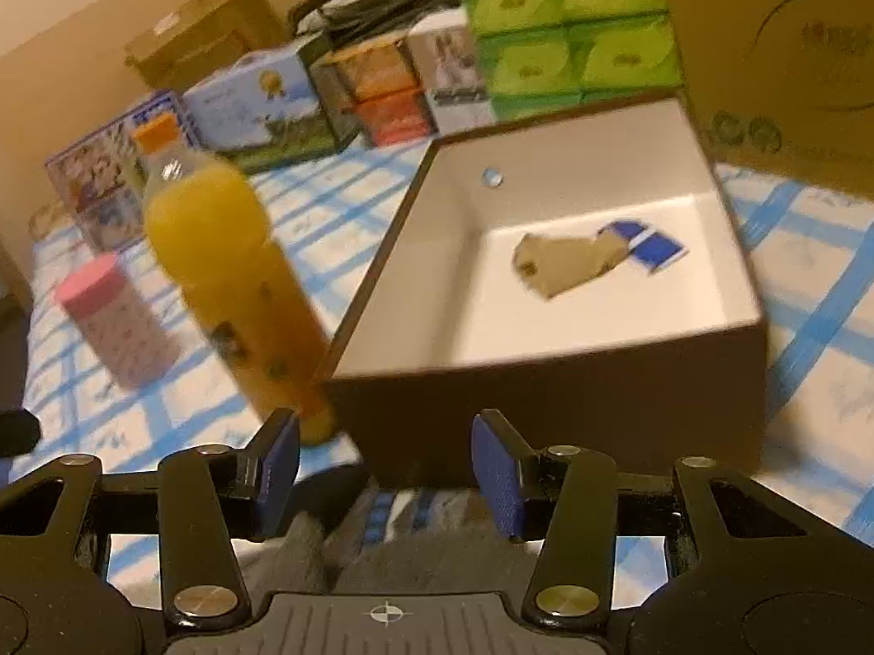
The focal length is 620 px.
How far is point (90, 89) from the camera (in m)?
1.623
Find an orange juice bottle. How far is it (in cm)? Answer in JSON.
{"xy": [205, 223], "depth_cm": 40.0}
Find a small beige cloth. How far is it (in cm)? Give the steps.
Location: (550, 265)
Opposite edges: (513, 268), (620, 262)
Span in the image = √((620 - 513)² + (268 - 262)²) = 107 px
True span ≈ 9.7 cm
Depth = focal length × true span / span in the image = 620 × 9.7 / 107 = 56.2 cm
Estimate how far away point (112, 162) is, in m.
1.034
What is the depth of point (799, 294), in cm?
39.9
